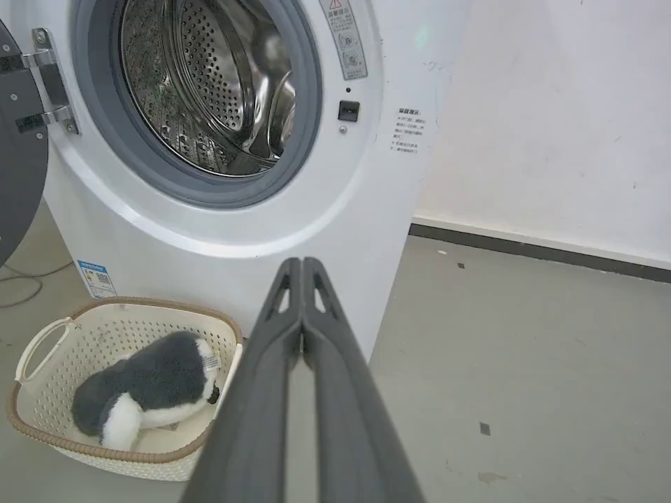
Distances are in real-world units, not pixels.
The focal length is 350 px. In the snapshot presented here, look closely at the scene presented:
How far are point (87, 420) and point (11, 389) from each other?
0.109 metres

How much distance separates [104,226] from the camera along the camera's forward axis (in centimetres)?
55.2

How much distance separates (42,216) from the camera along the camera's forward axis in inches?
38.22

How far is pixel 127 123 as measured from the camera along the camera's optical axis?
49.1cm

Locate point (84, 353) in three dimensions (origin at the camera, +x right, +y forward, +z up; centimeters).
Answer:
(-43.0, 53.5, -17.7)

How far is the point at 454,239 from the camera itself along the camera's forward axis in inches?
41.05

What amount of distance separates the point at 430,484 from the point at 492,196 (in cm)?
71.0

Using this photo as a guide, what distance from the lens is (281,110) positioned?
0.782m

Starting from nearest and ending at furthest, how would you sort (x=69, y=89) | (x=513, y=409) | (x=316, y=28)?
1. (x=316, y=28)
2. (x=69, y=89)
3. (x=513, y=409)

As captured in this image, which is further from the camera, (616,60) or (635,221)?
(635,221)

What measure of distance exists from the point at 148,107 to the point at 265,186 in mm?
286

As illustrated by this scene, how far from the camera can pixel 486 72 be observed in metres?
0.791

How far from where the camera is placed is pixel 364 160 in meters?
0.421

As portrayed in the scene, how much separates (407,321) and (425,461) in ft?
0.979

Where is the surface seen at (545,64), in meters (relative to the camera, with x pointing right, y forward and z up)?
(0.448, 0.765, 0.401)

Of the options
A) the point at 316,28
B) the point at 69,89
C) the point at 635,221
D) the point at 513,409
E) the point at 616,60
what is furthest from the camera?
the point at 635,221

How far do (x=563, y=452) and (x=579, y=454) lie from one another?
0.086ft

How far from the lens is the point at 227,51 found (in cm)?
70.9

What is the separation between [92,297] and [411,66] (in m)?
0.759

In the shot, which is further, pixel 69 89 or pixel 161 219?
pixel 161 219

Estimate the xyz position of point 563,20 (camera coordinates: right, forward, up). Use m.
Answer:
(0.460, 0.715, 0.467)

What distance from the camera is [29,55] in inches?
15.04
